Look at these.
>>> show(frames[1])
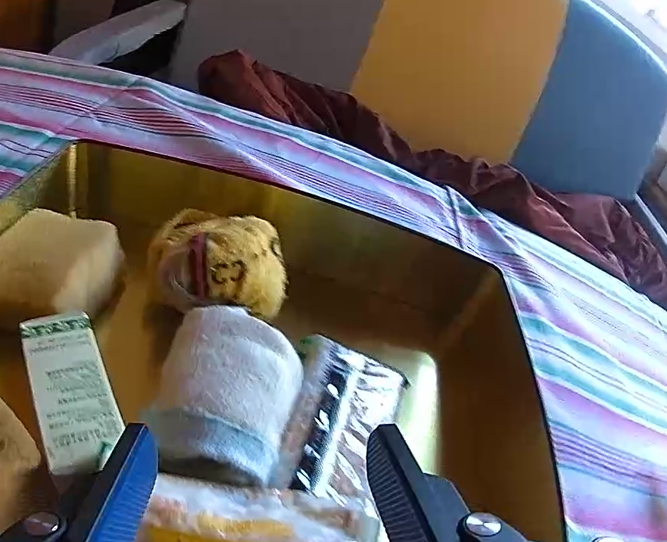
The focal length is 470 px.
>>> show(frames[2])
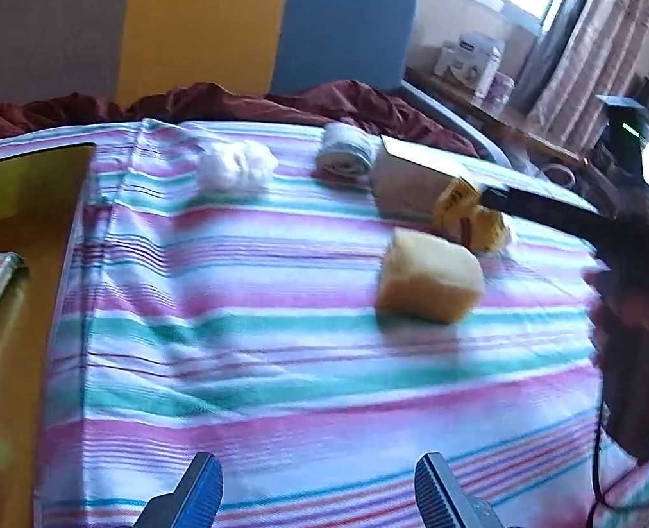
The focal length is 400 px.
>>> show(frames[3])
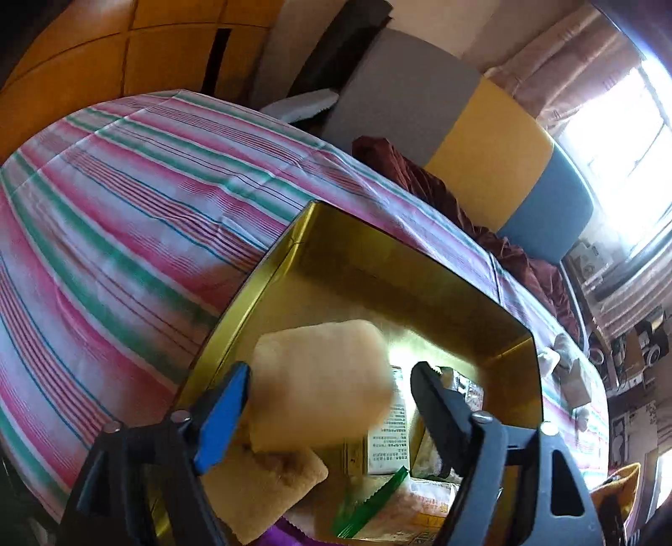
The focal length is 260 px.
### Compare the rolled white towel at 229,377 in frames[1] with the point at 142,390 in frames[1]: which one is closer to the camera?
rolled white towel at 229,377 in frames[1]

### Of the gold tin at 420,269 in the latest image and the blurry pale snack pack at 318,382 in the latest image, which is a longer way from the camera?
gold tin

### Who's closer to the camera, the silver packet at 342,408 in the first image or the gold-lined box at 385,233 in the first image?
silver packet

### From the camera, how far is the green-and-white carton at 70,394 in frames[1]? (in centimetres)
13.1

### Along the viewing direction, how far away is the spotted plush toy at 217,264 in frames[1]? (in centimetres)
18.9

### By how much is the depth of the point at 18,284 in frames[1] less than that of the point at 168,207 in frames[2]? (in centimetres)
13.6

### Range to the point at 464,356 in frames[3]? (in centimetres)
23.2

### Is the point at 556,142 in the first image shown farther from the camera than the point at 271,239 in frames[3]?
yes

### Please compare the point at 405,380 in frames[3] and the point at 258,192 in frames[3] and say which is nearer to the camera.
point at 405,380 in frames[3]

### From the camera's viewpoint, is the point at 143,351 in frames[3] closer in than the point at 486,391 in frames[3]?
yes

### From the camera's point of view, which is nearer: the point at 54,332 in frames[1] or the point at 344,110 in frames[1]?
point at 54,332 in frames[1]

